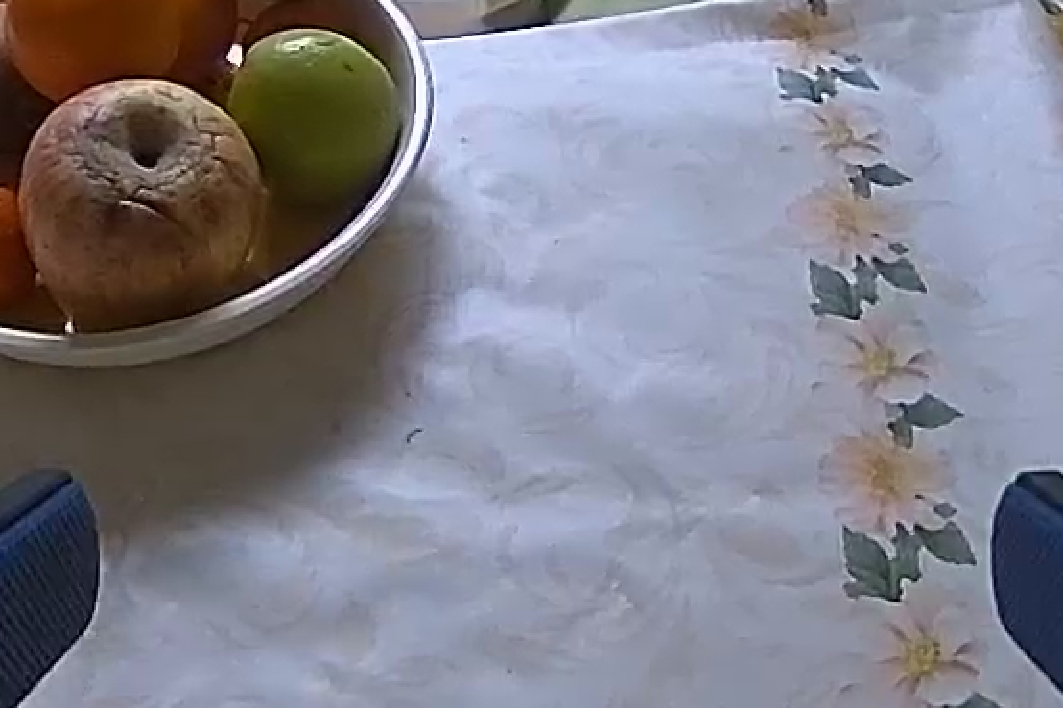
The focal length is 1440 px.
> Which side of the image centre is crowded by the green apple seen at <317, 98>, right or left?
[A] right
[B] left
B
> The orange-coloured fruit seen at <93, 10> should sit in the middle of the final image. Adding canvas is not allowed, only trimming: which side, right or left?
[A] left
[B] right
B
> If the photo is rotated 180 degrees, on which side of the green apple seen at <317, 98> does the wrinkled brown apple seen at <146, 202> appear, right or left?
[A] right
[B] left
A
> Which way does the orange-coloured fruit seen at <93, 10> travel if it's shoved outward, away from the photo's middle, left or right?
[A] right
[B] left
B
